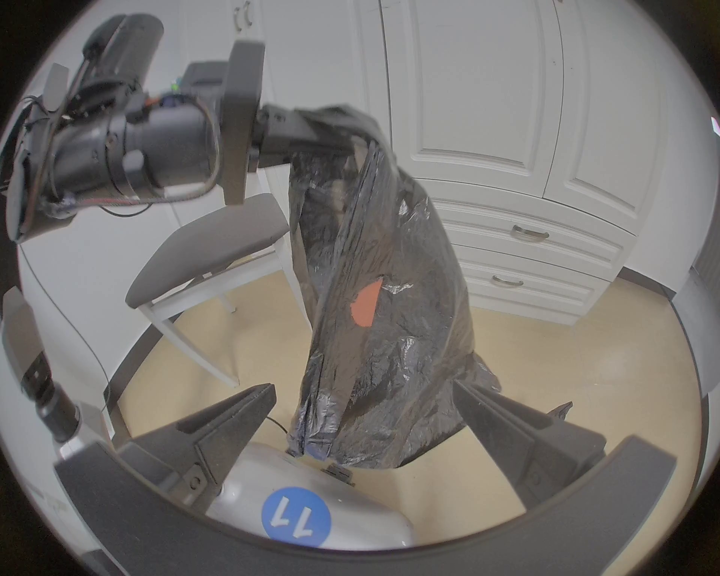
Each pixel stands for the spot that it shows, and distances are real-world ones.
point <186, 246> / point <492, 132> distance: 0.722m
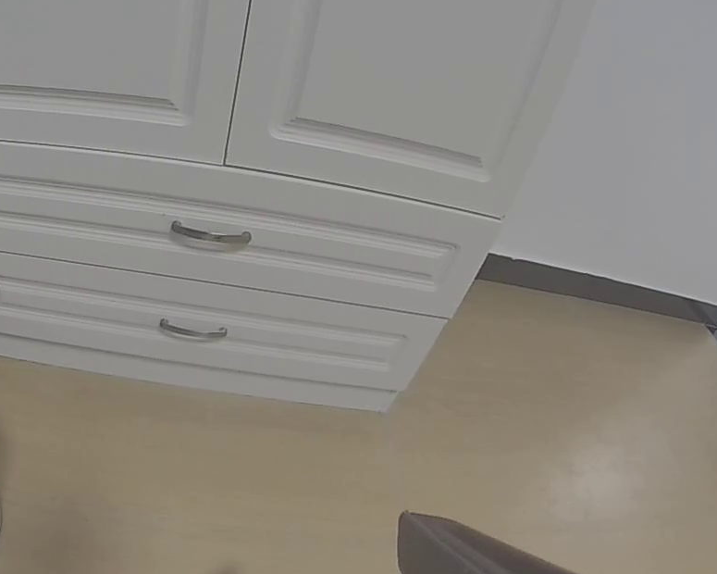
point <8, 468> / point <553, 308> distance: 1.503m
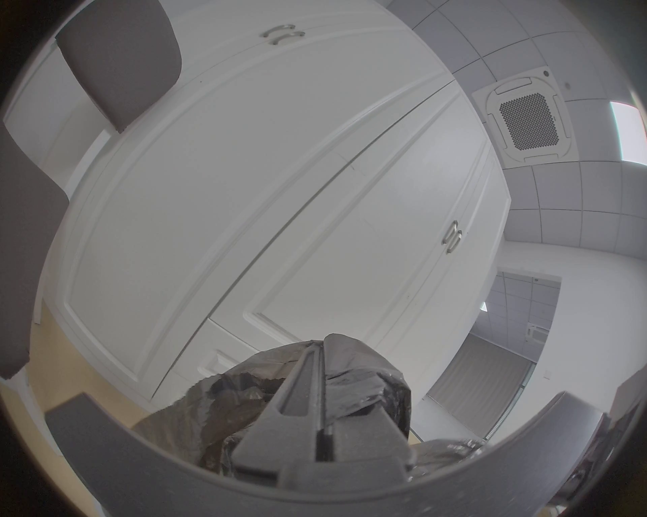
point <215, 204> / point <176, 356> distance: 0.339m
